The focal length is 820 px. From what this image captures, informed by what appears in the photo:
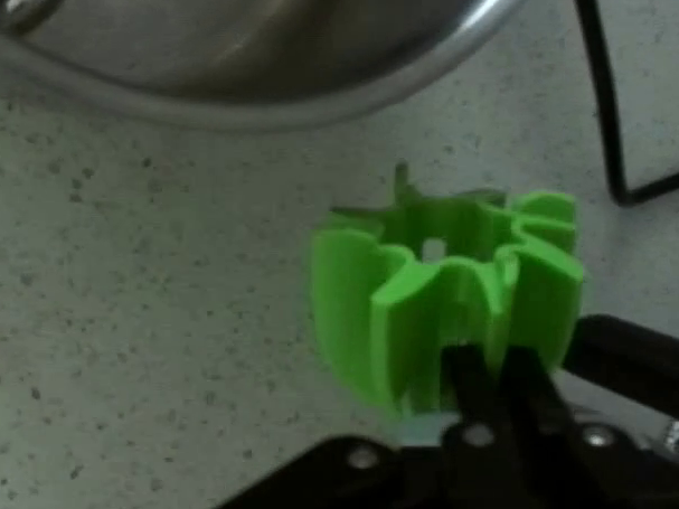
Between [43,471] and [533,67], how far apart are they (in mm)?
223

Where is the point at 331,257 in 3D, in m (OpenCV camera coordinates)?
(-0.002, 0.001, 0.173)

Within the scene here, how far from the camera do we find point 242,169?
257mm

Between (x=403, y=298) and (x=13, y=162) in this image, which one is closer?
(x=403, y=298)

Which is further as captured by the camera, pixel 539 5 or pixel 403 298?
pixel 539 5

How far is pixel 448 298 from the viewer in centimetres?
16.5

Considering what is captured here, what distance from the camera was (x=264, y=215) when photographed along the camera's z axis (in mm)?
263

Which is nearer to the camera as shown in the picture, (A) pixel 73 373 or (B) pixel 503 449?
(B) pixel 503 449

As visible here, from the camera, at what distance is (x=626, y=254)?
1.169ft

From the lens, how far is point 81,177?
23.1cm

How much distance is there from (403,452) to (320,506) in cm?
2.6

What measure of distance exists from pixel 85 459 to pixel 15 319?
0.047 meters

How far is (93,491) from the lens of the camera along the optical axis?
242 mm

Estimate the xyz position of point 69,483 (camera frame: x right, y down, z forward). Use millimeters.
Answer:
(-80, 68, 238)

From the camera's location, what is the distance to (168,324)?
24.9 centimetres

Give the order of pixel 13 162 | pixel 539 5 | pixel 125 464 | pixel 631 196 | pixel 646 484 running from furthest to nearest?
pixel 631 196, pixel 539 5, pixel 125 464, pixel 13 162, pixel 646 484

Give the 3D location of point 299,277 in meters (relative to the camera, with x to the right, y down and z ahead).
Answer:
(-0.013, 0.008, 0.272)

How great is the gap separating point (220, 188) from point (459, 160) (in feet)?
0.309

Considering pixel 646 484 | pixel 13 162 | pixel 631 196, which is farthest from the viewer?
pixel 631 196

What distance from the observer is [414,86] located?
0.536 ft

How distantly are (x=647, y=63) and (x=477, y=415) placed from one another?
10.40 inches

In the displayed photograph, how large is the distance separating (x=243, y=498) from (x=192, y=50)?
0.165 metres

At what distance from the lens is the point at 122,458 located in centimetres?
24.6
